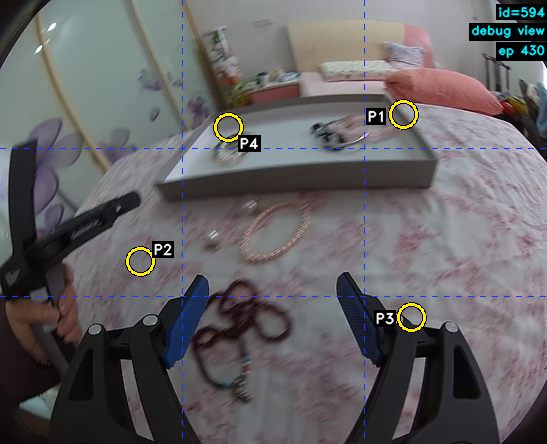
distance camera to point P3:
109 millimeters
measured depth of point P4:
366 millimeters
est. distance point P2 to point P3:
264 millimeters
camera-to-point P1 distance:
218 millimeters
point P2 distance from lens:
204 millimeters
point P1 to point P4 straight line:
303 millimeters
